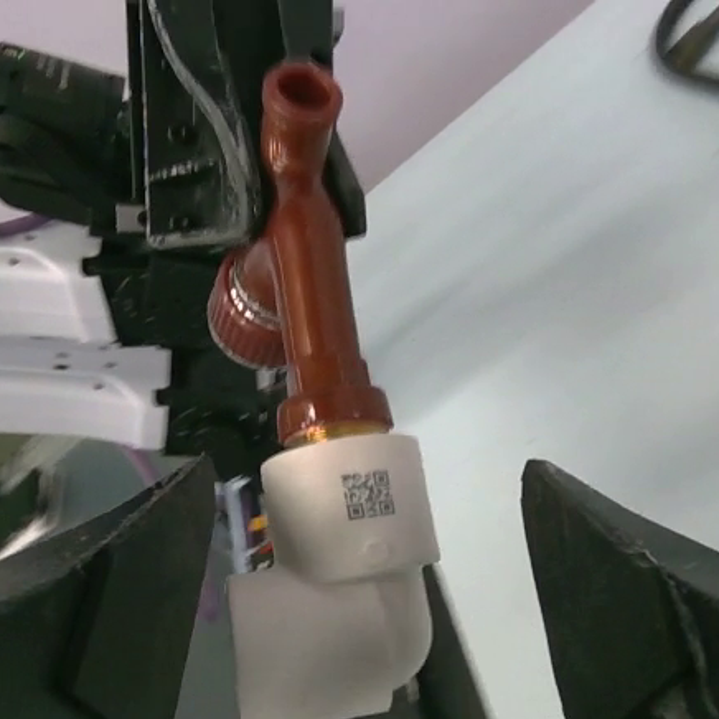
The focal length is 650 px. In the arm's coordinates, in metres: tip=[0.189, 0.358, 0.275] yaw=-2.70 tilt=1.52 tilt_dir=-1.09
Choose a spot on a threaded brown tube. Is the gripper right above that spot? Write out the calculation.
Threaded brown tube: pixel (279, 304)
Where the gripper would land: (678, 677)
Error right in the picture: about -0.010 m
Error up in the picture: about 0.040 m
Picture right, in the arm's axes = (cos(yaw), sin(yaw)) = (cos(-2.70), sin(-2.70)) = (-0.904, -0.427)
Picture up, in the arm's axes = (-sin(yaw), cos(yaw)) = (0.427, -0.904)
Move = error right * picture right + error up * picture up = -0.010 * (-0.904, -0.427) + 0.040 * (0.427, -0.904) = (0.026, -0.032) m
Target = tip + move = (0.189, 0.358) + (0.026, -0.032) = (0.215, 0.326) m
Length of the move = sqrt(0.026^2 + (-0.032)^2) = 0.041 m
Lined up (within 0.02 m)? 0.041 >= 0.02, so no
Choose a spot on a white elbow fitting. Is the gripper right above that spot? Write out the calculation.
White elbow fitting: pixel (330, 622)
Where the gripper would land: (678, 677)
Error right in the picture: about -0.010 m
Error up in the picture: about -0.033 m, ignoring height (the point only appears above the landing spot because of the viewpoint)
Picture right, in the arm's axes = (cos(yaw), sin(yaw)) = (cos(-2.70), sin(-2.70)) = (-0.904, -0.427)
Picture up, in the arm's axes = (-sin(yaw), cos(yaw)) = (0.427, -0.904)
Move = error right * picture right + error up * picture up = -0.010 * (-0.904, -0.427) + (-0.033) * (0.427, -0.904) = (-0.005, 0.034) m
Target = tip + move = (0.189, 0.358) + (-0.005, 0.034) = (0.184, 0.392) m
Length of the move = sqrt((-0.005)^2 + 0.034^2) = 0.034 m
Lined up (within 0.02 m)? 0.034 >= 0.02, so no
